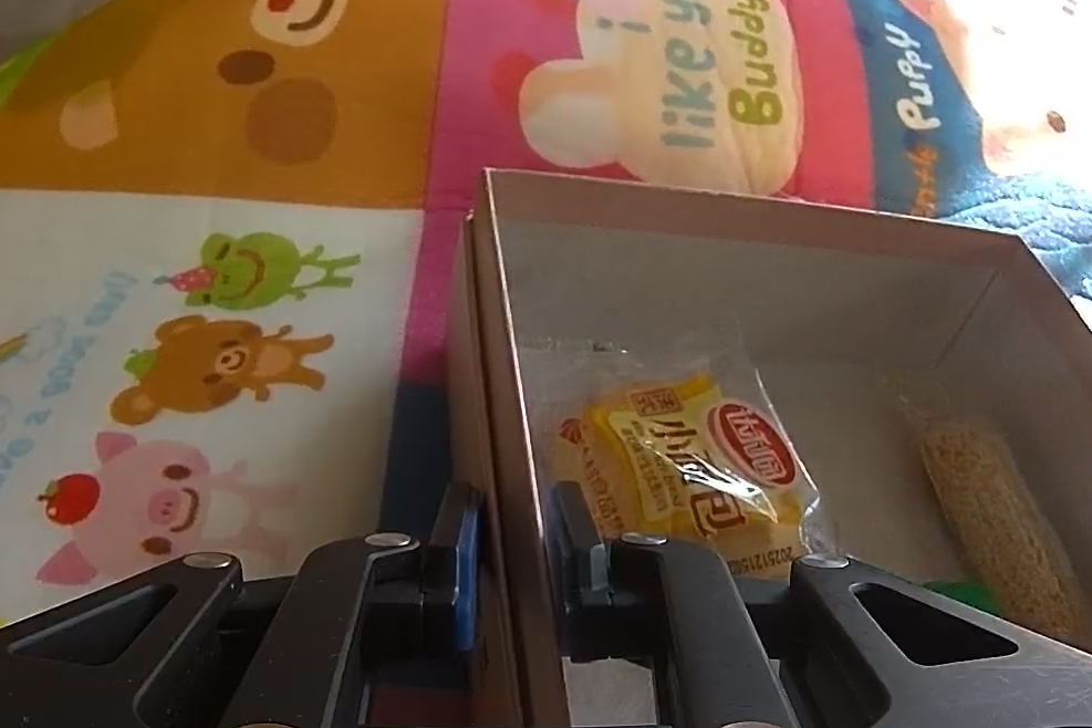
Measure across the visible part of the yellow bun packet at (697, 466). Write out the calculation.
Actual size ≈ 6.8 cm
Edges: (558, 426), (815, 501)
Apparent size = √((815 - 558)² + (501 - 426)²) = 268 px
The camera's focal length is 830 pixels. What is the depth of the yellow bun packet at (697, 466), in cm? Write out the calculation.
Distance = focal length · actual size / apparent size = 830 · 6.8 / 268 = 21.1 cm
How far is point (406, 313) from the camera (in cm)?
27.2
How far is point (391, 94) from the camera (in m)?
0.330
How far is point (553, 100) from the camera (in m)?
0.340
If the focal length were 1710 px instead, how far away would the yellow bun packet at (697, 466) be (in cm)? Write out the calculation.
Distance = focal length · actual size / apparent size = 1710 · 6.8 / 268 = 43.4 cm
